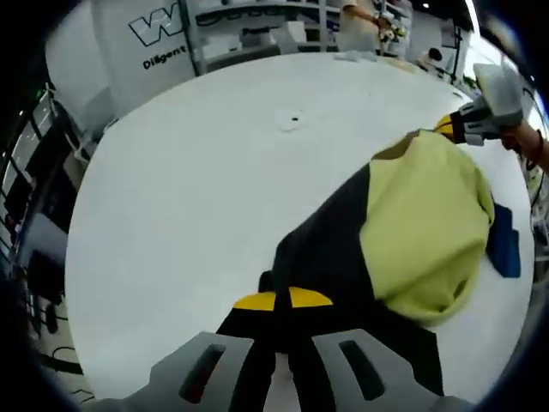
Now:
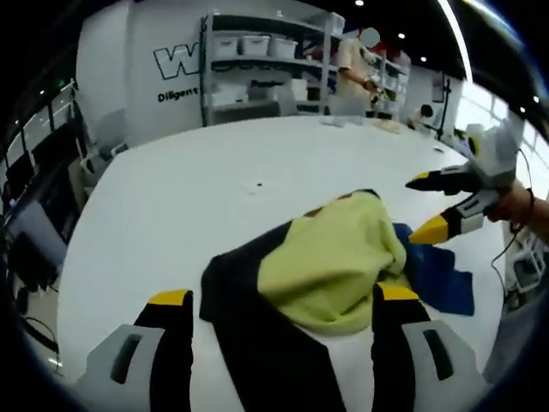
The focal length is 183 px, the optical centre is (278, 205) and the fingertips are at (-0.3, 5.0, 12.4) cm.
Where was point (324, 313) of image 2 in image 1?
[440, 299]
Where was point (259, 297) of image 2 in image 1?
[373, 293]
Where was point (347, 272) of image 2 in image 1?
[476, 241]
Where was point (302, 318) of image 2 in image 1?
[413, 311]
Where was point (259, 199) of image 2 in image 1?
[299, 137]
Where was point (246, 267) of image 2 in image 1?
[328, 249]
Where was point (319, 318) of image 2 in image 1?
[431, 307]
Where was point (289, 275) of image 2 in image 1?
[413, 255]
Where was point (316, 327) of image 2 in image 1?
[426, 319]
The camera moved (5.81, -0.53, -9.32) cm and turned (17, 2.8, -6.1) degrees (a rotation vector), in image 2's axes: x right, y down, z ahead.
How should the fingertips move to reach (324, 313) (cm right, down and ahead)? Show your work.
Match in image 1: (440, 299)
Lens distortion: too large to triangulate
Estimated depth ≈ 15.2 cm
Right of the camera ≈ 4.5 cm
Down from the camera ≈ 10.6 cm
Offset = (right, down, depth) - fingertips = (4.5, 10.6, 15.2) - (-0.3, 5.0, 12.4) = (4.8, 5.6, 2.8) cm
Would the fingertips close on that exact spot? no
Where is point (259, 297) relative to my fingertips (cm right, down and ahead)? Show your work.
Match in image 1: (373, 293)
Lens distortion: too large to triangulate
Estimated depth ≈ 15.8 cm
Right of the camera ≈ -1.8 cm
Down from the camera ≈ 8.8 cm
Offset = (right, down, depth) - fingertips = (-1.8, 8.8, 15.8) - (-0.3, 5.0, 12.4) = (-1.5, 3.8, 3.4) cm
Would the fingertips close on that exact spot? no
